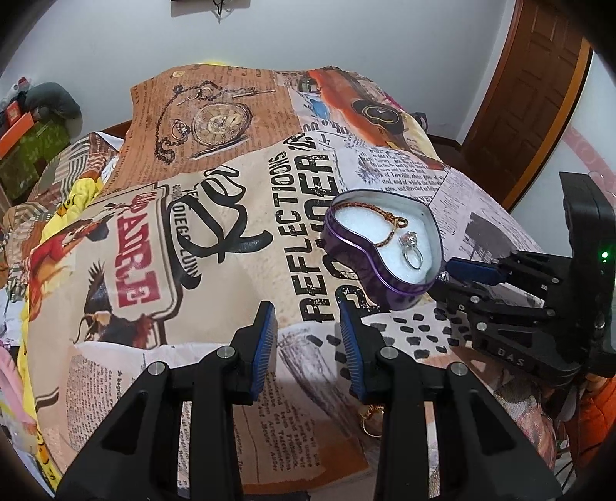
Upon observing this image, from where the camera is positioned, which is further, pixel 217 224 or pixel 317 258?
pixel 217 224

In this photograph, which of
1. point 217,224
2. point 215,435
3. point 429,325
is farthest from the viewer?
point 217,224

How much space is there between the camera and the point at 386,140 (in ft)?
1.753

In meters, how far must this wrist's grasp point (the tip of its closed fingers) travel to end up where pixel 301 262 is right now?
0.049

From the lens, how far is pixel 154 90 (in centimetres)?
37.5

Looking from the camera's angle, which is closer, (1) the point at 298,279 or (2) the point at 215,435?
(2) the point at 215,435

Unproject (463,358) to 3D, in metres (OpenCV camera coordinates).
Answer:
(0.113, 0.081, 0.132)

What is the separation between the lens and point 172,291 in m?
0.168

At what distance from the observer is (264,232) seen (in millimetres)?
191

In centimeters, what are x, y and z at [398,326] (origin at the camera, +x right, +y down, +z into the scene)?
(6.3, 5.5, 15.2)

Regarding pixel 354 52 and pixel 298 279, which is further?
pixel 354 52

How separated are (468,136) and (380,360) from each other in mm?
2329

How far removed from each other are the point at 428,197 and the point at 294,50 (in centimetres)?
128.0

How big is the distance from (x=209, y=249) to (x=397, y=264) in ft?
0.507

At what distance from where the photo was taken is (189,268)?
18.5cm

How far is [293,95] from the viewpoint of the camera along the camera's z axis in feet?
1.533

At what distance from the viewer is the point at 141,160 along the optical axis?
0.367 metres

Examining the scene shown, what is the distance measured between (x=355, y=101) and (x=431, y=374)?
0.694 m

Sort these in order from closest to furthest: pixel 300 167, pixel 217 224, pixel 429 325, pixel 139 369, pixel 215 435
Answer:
pixel 215 435, pixel 139 369, pixel 429 325, pixel 217 224, pixel 300 167

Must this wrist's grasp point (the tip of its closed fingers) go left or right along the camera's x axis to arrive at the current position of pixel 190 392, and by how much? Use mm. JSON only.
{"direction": "left", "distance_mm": 41}

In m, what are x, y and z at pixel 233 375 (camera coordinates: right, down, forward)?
(-0.026, 0.044, 0.071)

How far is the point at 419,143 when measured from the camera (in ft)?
1.833

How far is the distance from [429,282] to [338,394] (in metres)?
0.096

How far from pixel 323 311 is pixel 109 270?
0.606 ft

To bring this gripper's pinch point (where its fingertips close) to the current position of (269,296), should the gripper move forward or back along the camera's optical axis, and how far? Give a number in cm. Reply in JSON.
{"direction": "forward", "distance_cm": 2.2}

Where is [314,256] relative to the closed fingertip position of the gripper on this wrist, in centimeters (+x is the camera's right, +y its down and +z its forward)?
(0.5, -2.8, 5.0)

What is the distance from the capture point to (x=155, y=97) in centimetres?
37.6
